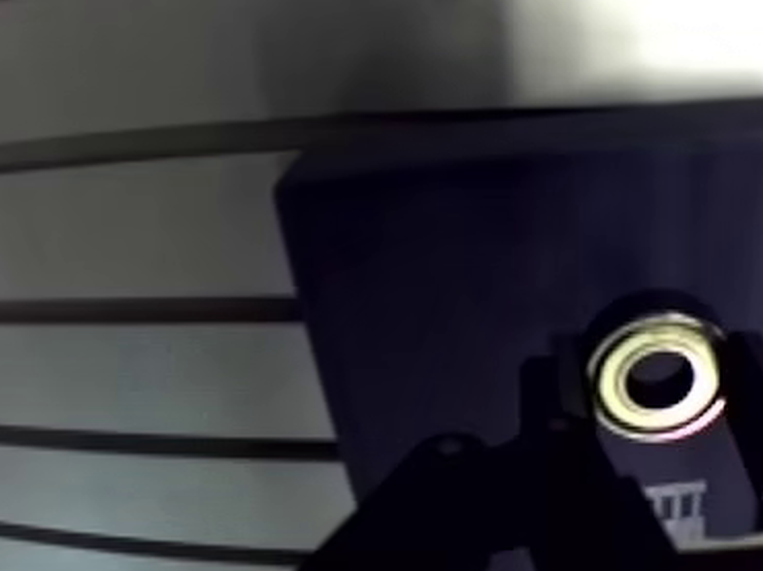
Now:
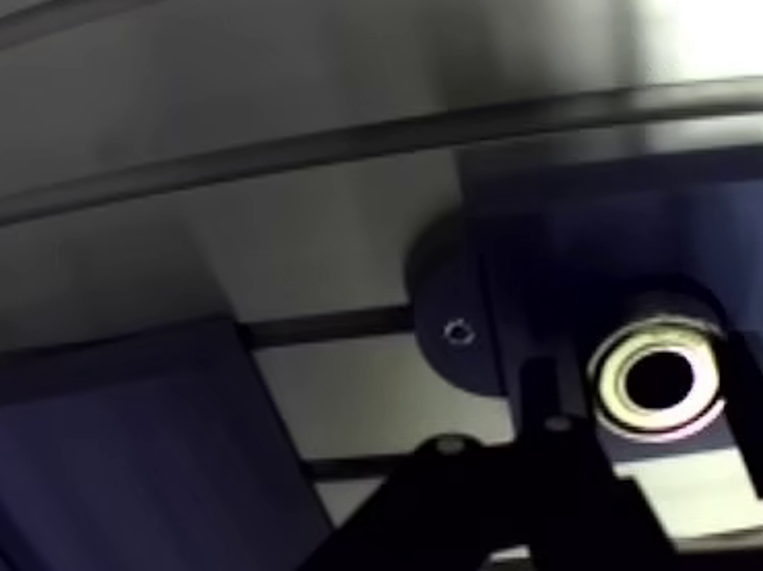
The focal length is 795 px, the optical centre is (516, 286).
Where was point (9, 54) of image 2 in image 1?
out of view
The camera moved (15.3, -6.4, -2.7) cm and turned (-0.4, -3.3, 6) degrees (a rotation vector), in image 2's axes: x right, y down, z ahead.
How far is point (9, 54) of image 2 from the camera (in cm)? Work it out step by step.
Same point in image 1: out of view, so can't triangulate
Depth by eye ≈ 17.4 cm
